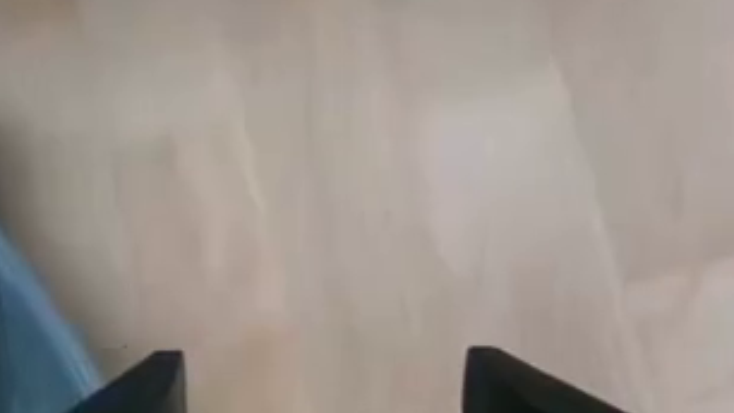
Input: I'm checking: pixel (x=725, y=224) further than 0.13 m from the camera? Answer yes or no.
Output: Yes.
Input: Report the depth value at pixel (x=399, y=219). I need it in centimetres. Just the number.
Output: 24.6
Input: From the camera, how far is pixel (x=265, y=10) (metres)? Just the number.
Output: 0.260
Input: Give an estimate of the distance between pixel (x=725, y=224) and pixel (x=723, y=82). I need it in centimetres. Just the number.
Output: 4.1
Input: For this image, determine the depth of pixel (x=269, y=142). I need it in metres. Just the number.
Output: 0.253
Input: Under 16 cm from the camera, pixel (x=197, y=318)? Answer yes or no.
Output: No.
